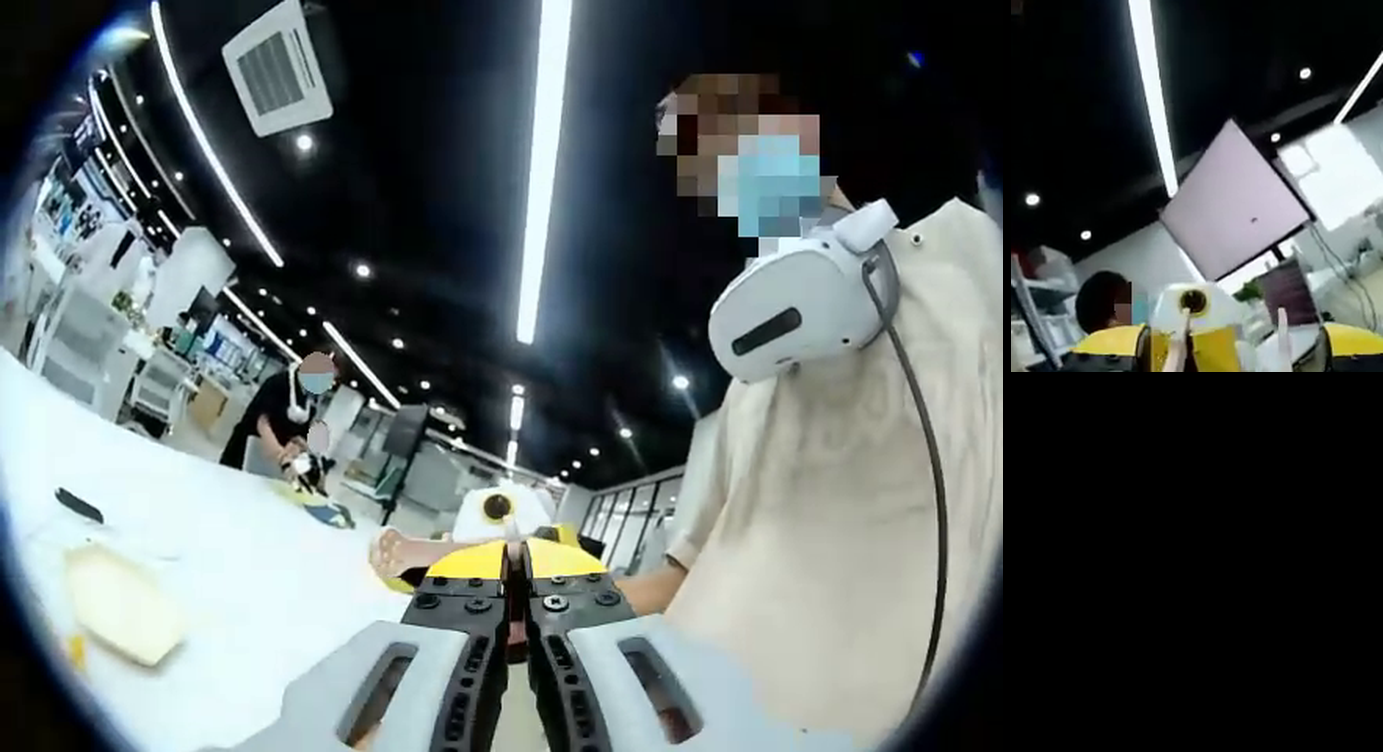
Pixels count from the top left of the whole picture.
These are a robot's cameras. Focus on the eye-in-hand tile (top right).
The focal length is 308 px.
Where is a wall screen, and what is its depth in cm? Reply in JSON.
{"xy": [1232, 205], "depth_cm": 94.3}
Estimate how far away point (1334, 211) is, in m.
5.098
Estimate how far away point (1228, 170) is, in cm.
90.5
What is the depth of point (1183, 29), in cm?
234.9
